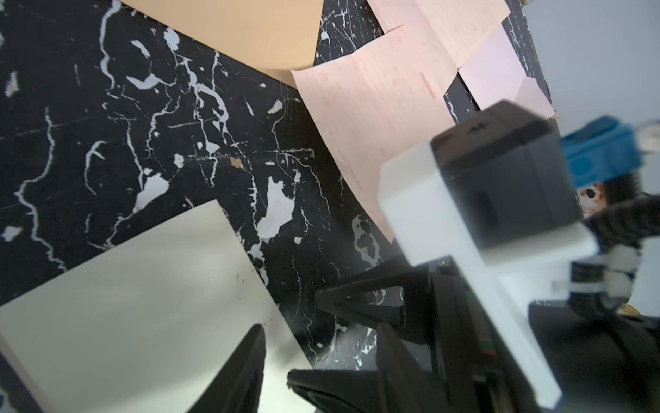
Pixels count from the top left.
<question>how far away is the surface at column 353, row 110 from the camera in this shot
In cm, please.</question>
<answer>Roughly 21.1 centimeters.</answer>
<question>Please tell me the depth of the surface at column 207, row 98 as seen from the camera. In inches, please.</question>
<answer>Close to 6.1 inches.</answer>
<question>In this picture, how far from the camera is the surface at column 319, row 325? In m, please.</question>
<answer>Estimated at 0.172 meters.</answer>
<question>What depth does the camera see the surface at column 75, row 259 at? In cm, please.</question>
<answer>11.1 centimeters or so.</answer>
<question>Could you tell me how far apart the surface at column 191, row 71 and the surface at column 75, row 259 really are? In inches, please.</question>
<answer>Just about 4.7 inches.</answer>
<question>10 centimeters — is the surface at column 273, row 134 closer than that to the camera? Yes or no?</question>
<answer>No.</answer>
